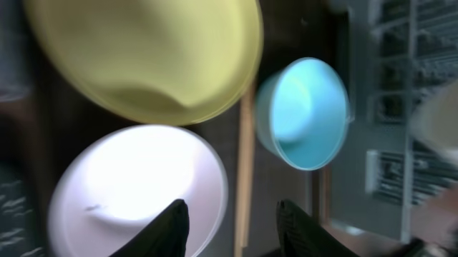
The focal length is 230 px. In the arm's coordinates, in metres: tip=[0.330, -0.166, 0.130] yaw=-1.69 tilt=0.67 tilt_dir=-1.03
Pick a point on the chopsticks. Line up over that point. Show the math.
Chopsticks: at (243, 164)
Spot straight below the gripper: (151, 157)
Gap right in the picture ≈ 0.102 m
Gap up in the picture ≈ -0.018 m
Picture right, in the arm's axes = (cos(yaw), sin(yaw)) = (cos(-1.69), sin(-1.69)) = (-0.119, -0.993)
Picture up, in the arm's axes = (-sin(yaw), cos(yaw)) = (0.993, -0.119)
Move = gap right × picture right + gap up × picture up = 0.102 × (-0.119, -0.993) + (-0.018) × (0.993, -0.119) = (-0.030, -0.099) m
Goal = tip + move = (0.330, -0.166) + (-0.030, -0.099) = (0.300, -0.265) m
Distance to move = √((-0.030)² + (-0.099)²) = 0.103 m
Lined up before the move (within 0.02 m)? 0.103 ≥ 0.02, so no
